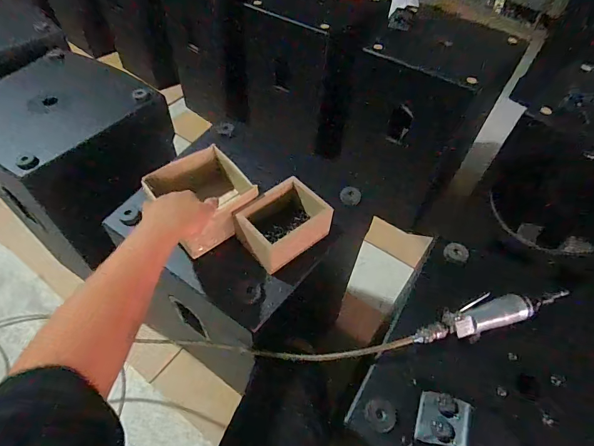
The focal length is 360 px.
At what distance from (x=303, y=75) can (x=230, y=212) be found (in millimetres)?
901

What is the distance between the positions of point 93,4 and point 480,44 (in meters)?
1.787

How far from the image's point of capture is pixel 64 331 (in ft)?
1.118

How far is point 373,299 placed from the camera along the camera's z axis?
1107 millimetres

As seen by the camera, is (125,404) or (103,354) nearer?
(103,354)

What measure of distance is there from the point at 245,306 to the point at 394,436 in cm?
28.1

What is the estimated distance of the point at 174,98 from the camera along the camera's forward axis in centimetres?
185.4

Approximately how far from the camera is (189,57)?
1621 millimetres

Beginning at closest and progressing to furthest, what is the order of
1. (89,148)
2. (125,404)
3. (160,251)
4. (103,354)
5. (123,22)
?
(103,354)
(160,251)
(89,148)
(125,404)
(123,22)

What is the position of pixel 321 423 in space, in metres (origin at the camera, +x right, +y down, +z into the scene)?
(0.035, 0.299, 0.536)

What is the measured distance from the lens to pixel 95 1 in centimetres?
171.2

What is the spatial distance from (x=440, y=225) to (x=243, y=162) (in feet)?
2.739

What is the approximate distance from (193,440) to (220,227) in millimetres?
738

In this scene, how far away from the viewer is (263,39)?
1325mm

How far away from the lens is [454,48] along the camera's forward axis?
46.43 inches

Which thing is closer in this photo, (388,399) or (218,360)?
(388,399)

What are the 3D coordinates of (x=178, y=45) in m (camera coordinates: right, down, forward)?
(-0.550, -0.816, 1.623)

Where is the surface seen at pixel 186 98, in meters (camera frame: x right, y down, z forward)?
(-0.551, -0.621, 1.756)

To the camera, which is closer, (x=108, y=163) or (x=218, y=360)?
(x=108, y=163)

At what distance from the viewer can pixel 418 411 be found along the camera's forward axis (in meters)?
0.486

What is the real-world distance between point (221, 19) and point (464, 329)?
1.451m

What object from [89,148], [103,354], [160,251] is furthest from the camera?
[89,148]

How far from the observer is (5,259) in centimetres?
127.8
